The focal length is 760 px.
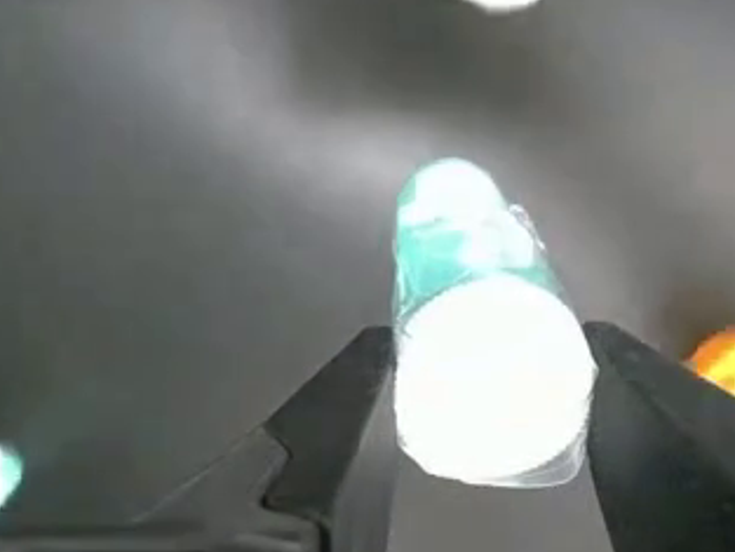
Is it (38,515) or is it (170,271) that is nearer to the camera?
(170,271)

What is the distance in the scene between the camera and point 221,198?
29.3cm

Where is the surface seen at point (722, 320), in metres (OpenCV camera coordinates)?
(0.136, 0.017, 0.283)

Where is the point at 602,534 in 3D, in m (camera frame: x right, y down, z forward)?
(0.099, 0.108, 0.319)

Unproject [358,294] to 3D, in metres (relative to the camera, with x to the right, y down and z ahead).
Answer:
(-0.003, 0.007, 0.298)

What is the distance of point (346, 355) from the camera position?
0.095 metres

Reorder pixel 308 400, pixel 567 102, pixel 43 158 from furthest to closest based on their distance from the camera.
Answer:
pixel 43 158 → pixel 567 102 → pixel 308 400

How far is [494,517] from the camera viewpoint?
0.323 metres

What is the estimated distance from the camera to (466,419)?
9.2 centimetres

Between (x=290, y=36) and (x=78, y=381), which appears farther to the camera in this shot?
(x=78, y=381)

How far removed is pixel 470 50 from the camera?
0.865 feet

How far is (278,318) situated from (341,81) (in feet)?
0.314

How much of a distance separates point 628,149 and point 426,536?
0.182m

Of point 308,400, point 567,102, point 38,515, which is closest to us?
point 308,400

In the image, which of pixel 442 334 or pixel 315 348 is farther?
pixel 315 348

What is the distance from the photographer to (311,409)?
3.13 inches

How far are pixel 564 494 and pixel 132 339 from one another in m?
0.187

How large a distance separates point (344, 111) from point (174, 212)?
3.00 inches

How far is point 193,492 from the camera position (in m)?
0.066

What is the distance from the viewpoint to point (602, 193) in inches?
10.77

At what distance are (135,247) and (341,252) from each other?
8.1cm

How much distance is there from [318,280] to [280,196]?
0.036 m

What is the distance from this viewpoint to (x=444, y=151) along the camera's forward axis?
276 millimetres
